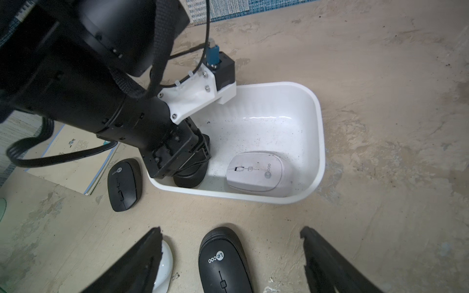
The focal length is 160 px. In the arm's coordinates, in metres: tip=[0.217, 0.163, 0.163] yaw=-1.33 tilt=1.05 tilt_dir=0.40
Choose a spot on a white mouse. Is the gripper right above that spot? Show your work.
White mouse: at (256, 174)
Going straight down, the gripper lands at: (263, 248)
Offset right in the image ≈ 0.002 m
Offset up in the image ≈ 0.084 m
Image right, in the arm's axes = (cos(yaw), sin(yaw)) = (cos(-1.33), sin(-1.33)) = (0.238, -0.971)
Image up, in the arm's axes = (-sin(yaw), cos(yaw)) = (0.971, 0.238)
Move = offset right × image right + offset up × image up = 0.002 × (0.238, -0.971) + 0.084 × (0.971, 0.238) = (0.082, 0.018) m
New position = tip + move = (0.217, 0.163) + (0.082, 0.018) = (0.299, 0.181) m
Length of the move = √(0.082² + 0.018²) = 0.084 m
Lined up (within 0.02 m)? 0.084 ≥ 0.02, so no
